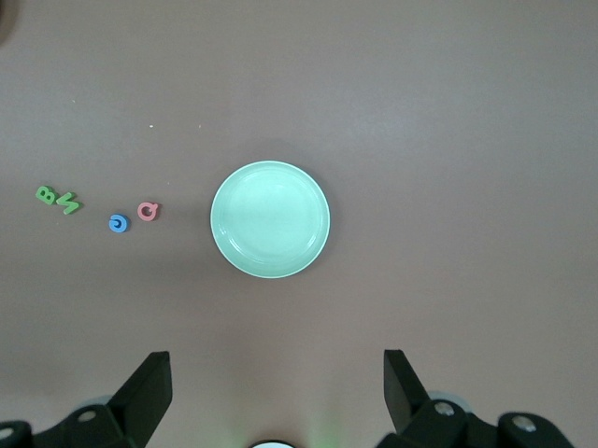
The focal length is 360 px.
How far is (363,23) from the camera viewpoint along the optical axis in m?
0.56

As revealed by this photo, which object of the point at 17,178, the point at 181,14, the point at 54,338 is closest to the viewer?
the point at 181,14

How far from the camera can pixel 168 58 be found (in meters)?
0.58

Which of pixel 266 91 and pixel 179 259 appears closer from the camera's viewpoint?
pixel 266 91

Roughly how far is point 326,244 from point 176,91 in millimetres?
358

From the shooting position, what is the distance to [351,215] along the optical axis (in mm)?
621

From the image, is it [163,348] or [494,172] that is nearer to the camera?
[494,172]

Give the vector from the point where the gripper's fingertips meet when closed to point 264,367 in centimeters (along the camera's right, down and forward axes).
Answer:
(-5.7, 20.6, 51.1)

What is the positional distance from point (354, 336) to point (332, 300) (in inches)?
3.22

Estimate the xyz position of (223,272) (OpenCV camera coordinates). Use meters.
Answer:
(-0.137, 0.083, 0.644)

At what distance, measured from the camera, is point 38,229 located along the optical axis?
25.09 inches

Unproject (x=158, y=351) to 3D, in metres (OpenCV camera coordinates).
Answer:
(-0.267, 0.236, 0.673)

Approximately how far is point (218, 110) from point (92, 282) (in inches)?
15.18

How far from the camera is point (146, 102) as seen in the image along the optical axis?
594 mm

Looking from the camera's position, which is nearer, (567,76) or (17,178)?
(567,76)

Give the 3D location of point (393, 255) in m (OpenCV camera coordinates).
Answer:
(0.162, 0.052, 0.632)

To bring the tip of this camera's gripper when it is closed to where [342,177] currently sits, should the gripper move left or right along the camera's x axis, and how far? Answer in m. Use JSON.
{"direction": "right", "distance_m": 0.080}

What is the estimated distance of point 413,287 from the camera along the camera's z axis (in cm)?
64.1

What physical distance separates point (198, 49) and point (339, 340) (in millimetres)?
553

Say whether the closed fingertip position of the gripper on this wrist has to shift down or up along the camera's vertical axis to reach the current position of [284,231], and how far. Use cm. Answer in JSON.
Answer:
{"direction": "up", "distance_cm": 4.9}

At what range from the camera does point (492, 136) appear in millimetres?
592

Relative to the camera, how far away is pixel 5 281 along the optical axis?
657 millimetres

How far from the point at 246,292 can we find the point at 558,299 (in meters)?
0.56

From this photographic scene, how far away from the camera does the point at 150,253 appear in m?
0.64

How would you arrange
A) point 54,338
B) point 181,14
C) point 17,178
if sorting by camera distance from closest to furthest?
point 181,14 < point 17,178 < point 54,338

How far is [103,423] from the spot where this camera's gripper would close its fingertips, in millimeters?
78

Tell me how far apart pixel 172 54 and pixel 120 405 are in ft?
1.95
